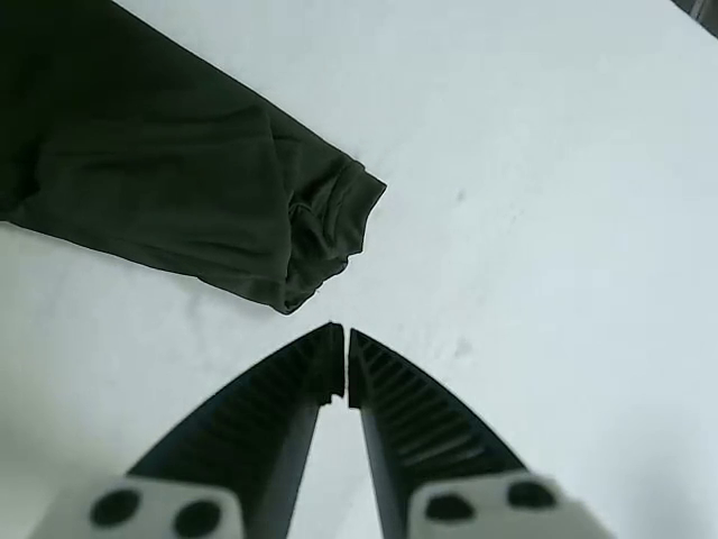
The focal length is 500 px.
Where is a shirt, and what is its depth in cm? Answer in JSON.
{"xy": [147, 167], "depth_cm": 28.1}
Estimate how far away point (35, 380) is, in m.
0.269
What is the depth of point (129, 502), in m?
0.072
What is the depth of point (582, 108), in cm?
35.9
